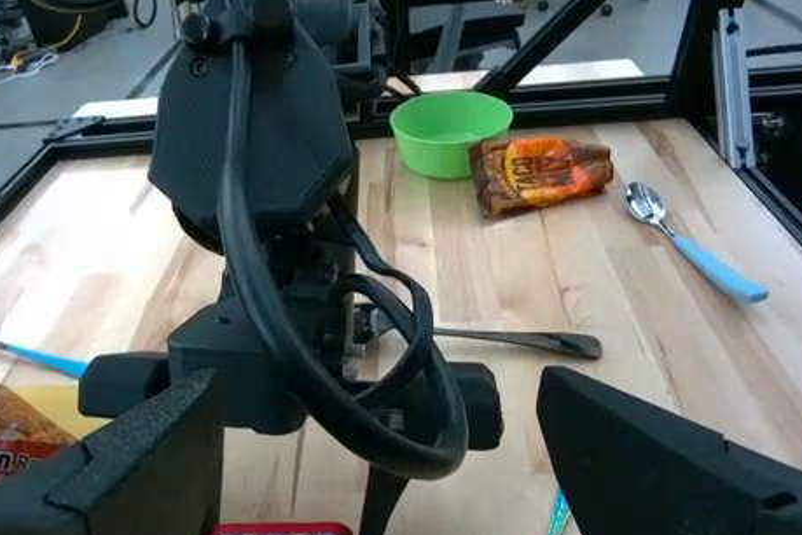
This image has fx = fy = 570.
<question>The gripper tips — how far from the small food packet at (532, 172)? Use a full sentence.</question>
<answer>Right now, the small food packet at (532, 172) is 43.8 cm from the gripper tips.</answer>
